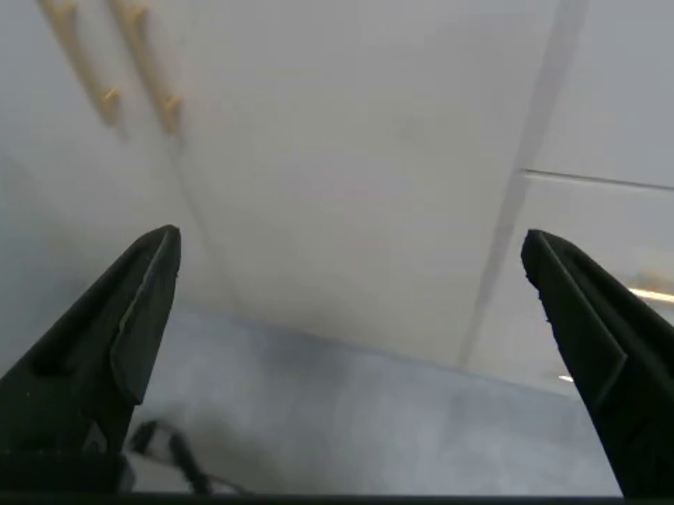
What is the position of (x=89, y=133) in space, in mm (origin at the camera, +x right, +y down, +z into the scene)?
(-310, -149, 562)

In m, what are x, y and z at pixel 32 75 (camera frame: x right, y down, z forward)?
(-0.340, -0.199, 0.498)

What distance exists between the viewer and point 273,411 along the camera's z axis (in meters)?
0.794

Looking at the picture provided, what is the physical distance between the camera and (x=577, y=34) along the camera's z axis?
0.325 meters

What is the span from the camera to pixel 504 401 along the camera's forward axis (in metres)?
0.759

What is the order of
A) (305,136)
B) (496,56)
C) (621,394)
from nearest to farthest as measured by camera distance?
(621,394)
(496,56)
(305,136)

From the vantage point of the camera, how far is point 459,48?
355mm

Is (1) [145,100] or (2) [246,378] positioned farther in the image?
(2) [246,378]

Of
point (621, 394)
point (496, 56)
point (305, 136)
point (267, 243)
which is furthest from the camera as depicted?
point (267, 243)

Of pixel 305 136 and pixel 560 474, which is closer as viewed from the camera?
pixel 305 136

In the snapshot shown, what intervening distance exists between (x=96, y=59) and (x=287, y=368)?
57.4 cm

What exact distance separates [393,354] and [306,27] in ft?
1.966

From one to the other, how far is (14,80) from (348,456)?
2.287ft

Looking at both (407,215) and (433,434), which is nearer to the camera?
(407,215)

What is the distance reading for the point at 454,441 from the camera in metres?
0.735

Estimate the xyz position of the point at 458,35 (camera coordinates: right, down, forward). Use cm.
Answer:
(9.1, -16.3, 34.7)

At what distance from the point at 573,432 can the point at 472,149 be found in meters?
0.546

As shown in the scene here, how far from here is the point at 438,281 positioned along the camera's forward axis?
0.642m

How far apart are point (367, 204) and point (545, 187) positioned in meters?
0.192

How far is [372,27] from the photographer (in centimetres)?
35.9

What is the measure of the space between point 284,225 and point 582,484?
23.36 inches

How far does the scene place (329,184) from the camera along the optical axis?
0.536 metres

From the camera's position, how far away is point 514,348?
0.747 metres
